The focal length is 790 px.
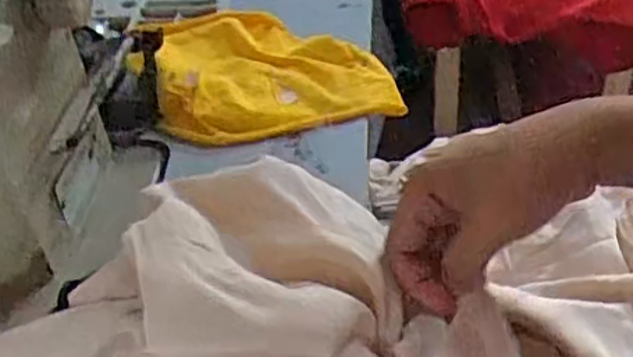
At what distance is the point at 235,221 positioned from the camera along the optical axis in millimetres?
372

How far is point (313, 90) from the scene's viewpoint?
54.5 cm

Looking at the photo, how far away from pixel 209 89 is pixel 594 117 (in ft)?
0.888

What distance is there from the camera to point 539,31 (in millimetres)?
1182

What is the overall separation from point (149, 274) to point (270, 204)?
85 millimetres

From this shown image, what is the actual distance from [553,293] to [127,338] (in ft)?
1.114

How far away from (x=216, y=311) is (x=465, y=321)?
122mm

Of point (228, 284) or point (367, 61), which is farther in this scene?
point (367, 61)

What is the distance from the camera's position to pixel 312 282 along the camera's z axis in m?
0.367

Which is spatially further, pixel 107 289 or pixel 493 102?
pixel 493 102

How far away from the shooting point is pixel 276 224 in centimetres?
37.7

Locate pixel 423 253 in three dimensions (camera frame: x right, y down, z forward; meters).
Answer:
(0.051, 0.036, 0.379)

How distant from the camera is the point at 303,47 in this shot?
0.583m

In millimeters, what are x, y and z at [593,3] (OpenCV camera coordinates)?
(417, -264, 1206)

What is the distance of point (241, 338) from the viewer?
329 mm

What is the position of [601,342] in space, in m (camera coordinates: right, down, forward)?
(0.192, 0.110, 0.535)

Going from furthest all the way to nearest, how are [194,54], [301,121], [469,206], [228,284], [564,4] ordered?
[564,4]
[194,54]
[301,121]
[469,206]
[228,284]

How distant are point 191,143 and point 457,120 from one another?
0.875 metres

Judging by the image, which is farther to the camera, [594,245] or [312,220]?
[594,245]

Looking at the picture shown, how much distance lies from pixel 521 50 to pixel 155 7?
0.688m

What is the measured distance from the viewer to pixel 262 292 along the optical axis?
0.341 m

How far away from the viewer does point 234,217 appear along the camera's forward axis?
372 millimetres

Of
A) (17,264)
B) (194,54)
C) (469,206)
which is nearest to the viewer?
(469,206)
